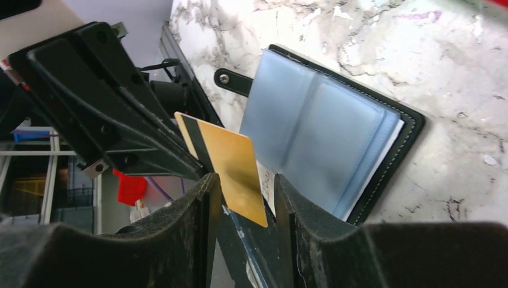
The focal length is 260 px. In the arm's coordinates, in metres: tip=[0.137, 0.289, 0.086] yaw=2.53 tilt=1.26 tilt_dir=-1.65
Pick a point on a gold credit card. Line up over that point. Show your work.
Gold credit card: pixel (221, 147)
Spot straight below the gripper: (246, 178)
Offset right in the image ≈ 0.000 m
Offset up in the image ≈ 0.017 m
Image right, in the arm's axes = (cos(yaw), sin(yaw)) = (cos(2.53), sin(2.53)) = (-0.819, 0.574)
Image up, in the arm's axes = (-sin(yaw), cos(yaw)) = (-0.574, -0.819)
Move = offset right × image right + offset up × image up = 0.000 × (-0.819, 0.574) + 0.017 × (-0.574, -0.819) = (-0.010, -0.014) m
New position = tip + move = (0.137, 0.289) + (-0.010, -0.014) = (0.127, 0.275) m
Distance to move = √((-0.010)² + (-0.014)²) = 0.017 m
Lined up to begin with (within 0.02 m)? 0.017 < 0.02, so yes
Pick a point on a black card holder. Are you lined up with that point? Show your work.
Black card holder: pixel (232, 81)
Spot straight below the gripper: (246, 178)
Offset right in the image ≈ -0.112 m
Offset up in the image ≈ 0.100 m
Image right, in the arm's axes = (cos(yaw), sin(yaw)) = (cos(2.53), sin(2.53)) = (-0.819, 0.574)
Image up, in the arm's axes = (-sin(yaw), cos(yaw)) = (-0.574, -0.819)
Move = offset right × image right + offset up × image up = -0.112 × (-0.819, 0.574) + 0.100 × (-0.574, -0.819) = (0.034, -0.146) m
New position = tip + move = (0.137, 0.289) + (0.034, -0.146) = (0.171, 0.143) m
Distance to move = √(0.034² + (-0.146)²) = 0.150 m
Lined up (within 0.02 m)? 0.150 ≥ 0.02, so no
